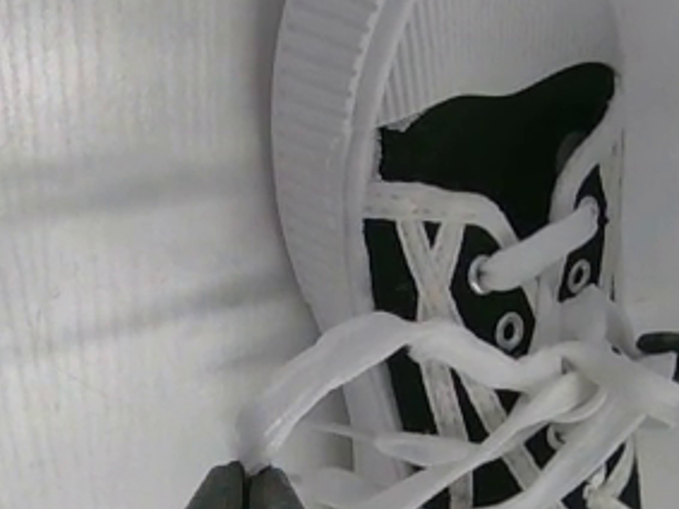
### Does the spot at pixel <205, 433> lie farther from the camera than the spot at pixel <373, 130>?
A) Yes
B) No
A

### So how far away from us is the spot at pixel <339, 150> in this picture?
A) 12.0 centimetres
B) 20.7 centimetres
B

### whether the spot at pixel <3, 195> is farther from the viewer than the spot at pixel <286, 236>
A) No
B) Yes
A

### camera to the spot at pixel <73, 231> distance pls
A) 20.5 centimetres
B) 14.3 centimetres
A

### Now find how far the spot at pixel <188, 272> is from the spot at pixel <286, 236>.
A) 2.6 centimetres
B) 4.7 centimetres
A

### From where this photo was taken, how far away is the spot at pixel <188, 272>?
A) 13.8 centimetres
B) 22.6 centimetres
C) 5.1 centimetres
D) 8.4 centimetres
B

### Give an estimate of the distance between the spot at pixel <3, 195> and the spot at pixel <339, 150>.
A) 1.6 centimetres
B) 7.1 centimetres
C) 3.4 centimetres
B

